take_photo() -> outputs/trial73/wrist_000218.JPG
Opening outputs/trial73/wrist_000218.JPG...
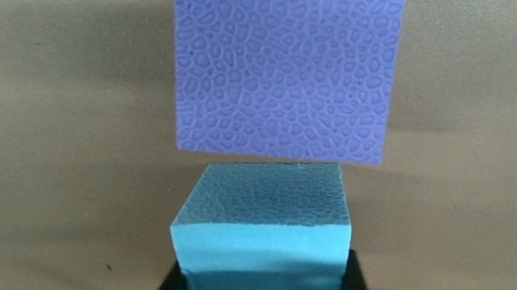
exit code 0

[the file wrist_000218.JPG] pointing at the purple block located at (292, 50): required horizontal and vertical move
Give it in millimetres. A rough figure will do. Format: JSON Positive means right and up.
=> {"right_mm": 9, "up_mm": 91}
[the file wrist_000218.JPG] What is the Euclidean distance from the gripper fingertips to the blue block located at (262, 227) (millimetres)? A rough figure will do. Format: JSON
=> {"answer_mm": 45}
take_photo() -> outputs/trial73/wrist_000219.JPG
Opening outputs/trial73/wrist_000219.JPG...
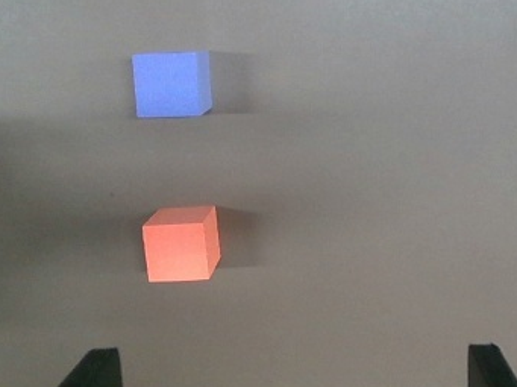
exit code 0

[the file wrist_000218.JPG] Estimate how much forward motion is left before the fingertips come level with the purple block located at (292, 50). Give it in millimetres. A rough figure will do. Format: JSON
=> {"answer_mm": 8}
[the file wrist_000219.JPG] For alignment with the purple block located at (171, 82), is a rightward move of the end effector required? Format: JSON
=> {"answer": false}
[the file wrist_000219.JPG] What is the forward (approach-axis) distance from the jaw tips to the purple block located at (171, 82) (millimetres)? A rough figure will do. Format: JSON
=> {"answer_mm": 400}
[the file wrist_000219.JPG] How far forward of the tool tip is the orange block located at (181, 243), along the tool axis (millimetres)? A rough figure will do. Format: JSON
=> {"answer_mm": 411}
